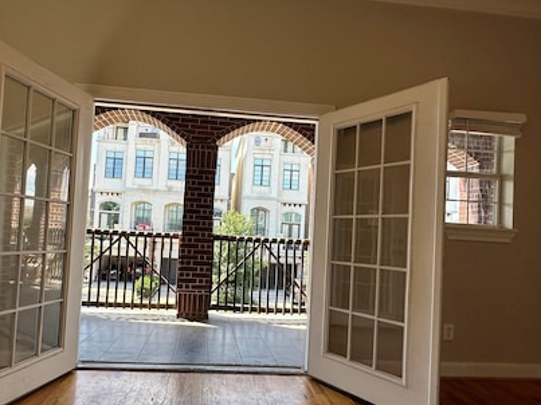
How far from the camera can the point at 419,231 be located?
7.68 ft

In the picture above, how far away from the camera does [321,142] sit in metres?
2.96

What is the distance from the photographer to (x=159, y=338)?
366 cm

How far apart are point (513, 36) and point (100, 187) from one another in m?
17.5

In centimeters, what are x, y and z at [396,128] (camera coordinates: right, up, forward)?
(74, 44, 257)

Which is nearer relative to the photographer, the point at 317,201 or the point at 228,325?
the point at 317,201

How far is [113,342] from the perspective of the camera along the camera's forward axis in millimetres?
3376

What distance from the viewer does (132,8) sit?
9.30 ft

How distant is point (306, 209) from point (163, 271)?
13992mm

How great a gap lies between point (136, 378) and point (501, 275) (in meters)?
2.66

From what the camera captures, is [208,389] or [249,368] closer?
[208,389]

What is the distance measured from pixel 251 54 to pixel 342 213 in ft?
4.21

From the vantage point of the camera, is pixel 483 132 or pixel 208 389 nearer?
pixel 208 389

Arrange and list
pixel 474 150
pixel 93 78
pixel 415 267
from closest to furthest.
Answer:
pixel 415 267
pixel 93 78
pixel 474 150

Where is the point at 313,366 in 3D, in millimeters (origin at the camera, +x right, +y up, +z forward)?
(285, -1120, 2793)

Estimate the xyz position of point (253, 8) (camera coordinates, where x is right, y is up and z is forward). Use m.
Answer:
(-0.13, 1.36, 2.99)

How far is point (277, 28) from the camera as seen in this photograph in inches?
119

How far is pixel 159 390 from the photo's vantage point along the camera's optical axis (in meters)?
2.36

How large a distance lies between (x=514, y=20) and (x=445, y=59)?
2.12 ft

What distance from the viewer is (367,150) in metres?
2.72

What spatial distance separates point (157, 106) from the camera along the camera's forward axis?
288 centimetres

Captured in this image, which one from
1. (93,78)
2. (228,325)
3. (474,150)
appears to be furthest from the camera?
(228,325)

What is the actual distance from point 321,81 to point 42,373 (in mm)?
2634
